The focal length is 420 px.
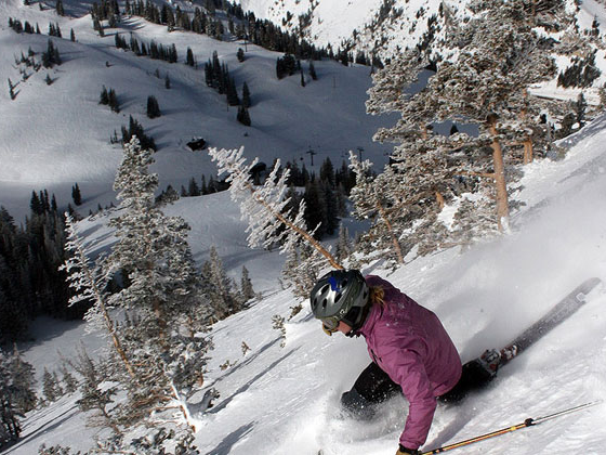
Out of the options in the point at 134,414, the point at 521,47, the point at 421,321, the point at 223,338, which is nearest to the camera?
the point at 421,321

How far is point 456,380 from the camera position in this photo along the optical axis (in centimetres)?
422

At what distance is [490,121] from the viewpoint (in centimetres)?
1108

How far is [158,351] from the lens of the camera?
15912 mm

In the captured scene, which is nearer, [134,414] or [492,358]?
[492,358]

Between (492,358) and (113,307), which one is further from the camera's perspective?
(113,307)

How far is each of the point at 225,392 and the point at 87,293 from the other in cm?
801

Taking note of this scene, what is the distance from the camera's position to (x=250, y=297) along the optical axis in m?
75.4

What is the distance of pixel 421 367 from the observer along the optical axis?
346 centimetres

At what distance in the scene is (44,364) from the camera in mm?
76423

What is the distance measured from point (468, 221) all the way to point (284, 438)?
8014mm

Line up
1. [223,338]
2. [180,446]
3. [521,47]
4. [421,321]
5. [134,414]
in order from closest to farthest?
[421,321] < [180,446] < [521,47] < [134,414] < [223,338]

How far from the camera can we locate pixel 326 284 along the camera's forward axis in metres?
4.06

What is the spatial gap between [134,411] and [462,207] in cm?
1420

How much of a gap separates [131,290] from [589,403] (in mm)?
15898

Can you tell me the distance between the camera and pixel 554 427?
10.6 feet

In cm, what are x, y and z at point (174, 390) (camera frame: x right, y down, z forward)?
(-459, 585, 1521)

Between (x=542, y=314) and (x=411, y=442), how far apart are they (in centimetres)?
260

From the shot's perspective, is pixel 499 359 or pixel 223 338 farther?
pixel 223 338

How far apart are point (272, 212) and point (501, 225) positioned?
26.4 ft

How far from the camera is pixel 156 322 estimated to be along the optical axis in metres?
17.1

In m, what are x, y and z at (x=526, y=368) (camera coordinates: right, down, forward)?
(2.32, 1.47, 4.28)

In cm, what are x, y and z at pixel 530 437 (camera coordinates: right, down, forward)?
(183, 168, 330)
